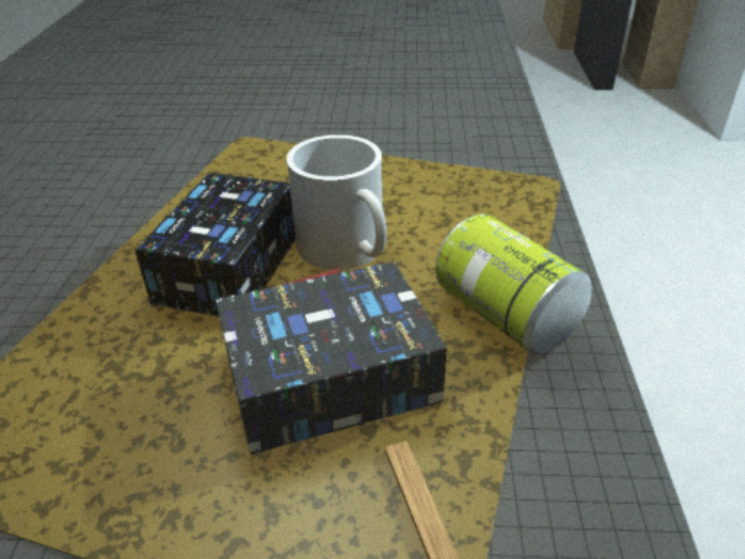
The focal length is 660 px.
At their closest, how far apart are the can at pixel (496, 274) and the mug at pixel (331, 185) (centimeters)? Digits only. 4.9
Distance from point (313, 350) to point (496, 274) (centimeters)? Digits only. 15.5
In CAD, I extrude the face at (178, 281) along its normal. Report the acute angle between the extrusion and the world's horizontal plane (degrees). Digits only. 0
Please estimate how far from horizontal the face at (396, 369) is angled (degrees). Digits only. 89
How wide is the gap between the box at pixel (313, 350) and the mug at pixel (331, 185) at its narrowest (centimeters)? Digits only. 4.1
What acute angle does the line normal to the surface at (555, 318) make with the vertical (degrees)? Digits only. 90
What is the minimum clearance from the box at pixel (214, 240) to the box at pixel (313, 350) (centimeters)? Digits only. 3.2
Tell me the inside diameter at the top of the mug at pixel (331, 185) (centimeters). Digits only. 7.5
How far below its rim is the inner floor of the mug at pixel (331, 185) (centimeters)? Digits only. 8.9
